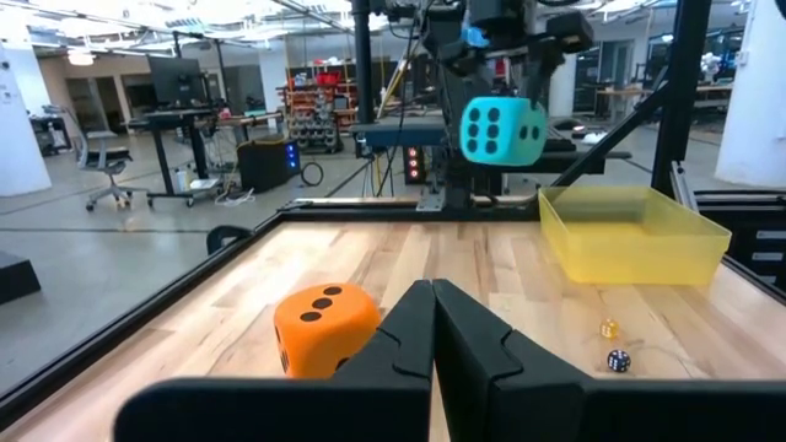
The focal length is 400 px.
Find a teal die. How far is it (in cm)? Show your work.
Pixel: (504, 136)
Opposite edges: (461, 131), (547, 131)
Size in the image = 547 - 461 = 86 px
Real size ~ 10.7 cm
Depth = focal length * real size / size in the image = 400 * 10.7 / 86 = 49.8 cm
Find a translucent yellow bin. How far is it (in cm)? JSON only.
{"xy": [607, 221], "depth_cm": 70.4}
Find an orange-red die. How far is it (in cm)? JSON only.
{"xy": [326, 318], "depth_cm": 31.6}
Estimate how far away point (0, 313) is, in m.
2.380
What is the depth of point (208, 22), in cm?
485.3
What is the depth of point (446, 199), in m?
0.792
